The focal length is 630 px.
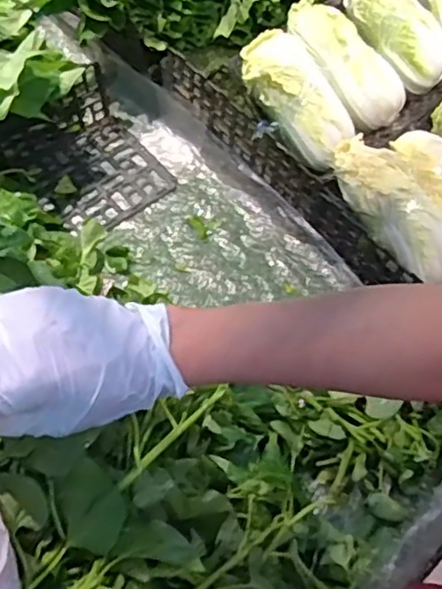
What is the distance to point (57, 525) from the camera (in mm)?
426

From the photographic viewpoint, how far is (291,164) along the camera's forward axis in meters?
0.84

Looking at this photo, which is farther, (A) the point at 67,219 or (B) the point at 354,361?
(A) the point at 67,219

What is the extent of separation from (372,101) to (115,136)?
39.8cm

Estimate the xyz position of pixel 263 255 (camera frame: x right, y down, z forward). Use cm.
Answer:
(5.9, -5.4, 85.8)

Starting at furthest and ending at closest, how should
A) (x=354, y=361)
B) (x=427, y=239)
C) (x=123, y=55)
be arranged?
(x=123, y=55) > (x=427, y=239) > (x=354, y=361)

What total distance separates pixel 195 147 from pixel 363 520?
1.833 ft

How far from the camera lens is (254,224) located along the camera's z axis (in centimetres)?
87.7

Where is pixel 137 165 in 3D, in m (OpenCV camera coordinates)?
(-0.126, -0.197, 0.950)

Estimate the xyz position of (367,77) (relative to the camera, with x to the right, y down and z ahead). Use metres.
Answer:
(0.203, -0.300, 0.848)

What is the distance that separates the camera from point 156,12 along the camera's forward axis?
0.90 meters

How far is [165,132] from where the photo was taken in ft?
3.19

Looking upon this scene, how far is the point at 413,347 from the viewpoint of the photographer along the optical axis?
1.207 feet

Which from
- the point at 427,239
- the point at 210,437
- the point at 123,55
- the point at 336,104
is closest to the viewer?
the point at 210,437

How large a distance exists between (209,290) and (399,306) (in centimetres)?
47.7

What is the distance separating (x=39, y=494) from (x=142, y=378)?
119 millimetres

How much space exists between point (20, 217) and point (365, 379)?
22.49 inches

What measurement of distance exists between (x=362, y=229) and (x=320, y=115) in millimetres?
165

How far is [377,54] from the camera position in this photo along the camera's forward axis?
0.86 m

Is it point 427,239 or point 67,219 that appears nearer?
point 427,239

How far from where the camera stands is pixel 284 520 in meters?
0.55

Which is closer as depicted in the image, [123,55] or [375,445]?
[375,445]

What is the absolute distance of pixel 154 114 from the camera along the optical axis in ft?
3.25
